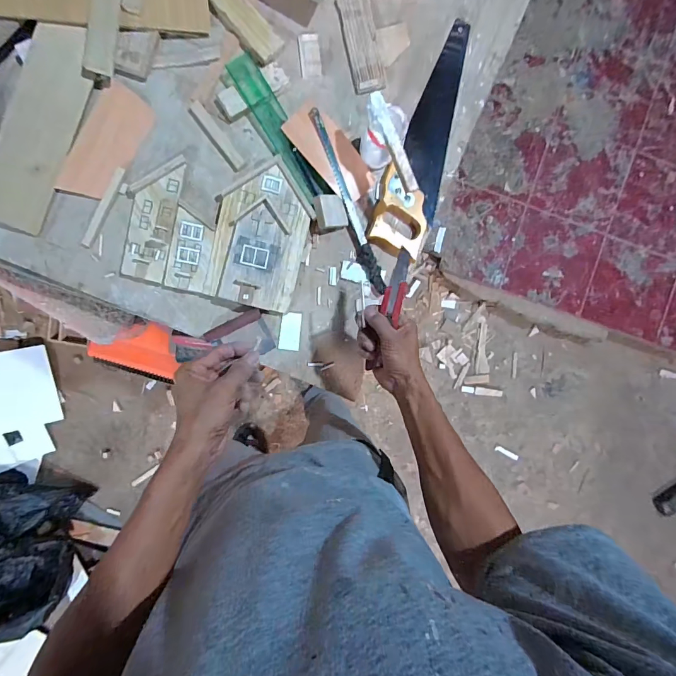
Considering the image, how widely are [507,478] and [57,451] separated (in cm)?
162.8

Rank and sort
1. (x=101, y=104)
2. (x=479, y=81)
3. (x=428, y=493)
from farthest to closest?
(x=479, y=81)
(x=101, y=104)
(x=428, y=493)

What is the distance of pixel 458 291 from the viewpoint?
1362 millimetres

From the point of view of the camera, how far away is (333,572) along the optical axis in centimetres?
26.5

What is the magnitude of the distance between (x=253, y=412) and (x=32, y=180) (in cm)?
96.4

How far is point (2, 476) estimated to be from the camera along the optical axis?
4.183 ft

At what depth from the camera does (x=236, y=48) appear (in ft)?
2.018

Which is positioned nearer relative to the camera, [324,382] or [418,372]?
[418,372]

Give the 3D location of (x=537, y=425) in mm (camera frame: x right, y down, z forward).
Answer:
(757, 334, 1432)

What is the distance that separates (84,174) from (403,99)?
54.3cm

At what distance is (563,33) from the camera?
1.301 meters

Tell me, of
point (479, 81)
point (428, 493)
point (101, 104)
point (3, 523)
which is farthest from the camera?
point (3, 523)

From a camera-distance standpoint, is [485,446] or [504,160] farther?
[485,446]

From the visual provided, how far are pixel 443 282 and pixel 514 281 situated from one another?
0.770 feet

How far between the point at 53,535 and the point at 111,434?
37.6cm

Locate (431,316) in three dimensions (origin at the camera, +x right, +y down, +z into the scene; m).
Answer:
(0.341, -0.077, 1.376)

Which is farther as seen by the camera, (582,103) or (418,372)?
(582,103)

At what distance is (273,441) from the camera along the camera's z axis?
54.86 inches

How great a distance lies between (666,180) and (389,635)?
1.727m

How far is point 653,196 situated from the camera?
51.73 inches

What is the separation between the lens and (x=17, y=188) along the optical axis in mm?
587

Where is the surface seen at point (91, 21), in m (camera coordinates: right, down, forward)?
(-0.366, -0.471, 0.562)

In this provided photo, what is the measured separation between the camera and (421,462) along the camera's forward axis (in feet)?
1.578
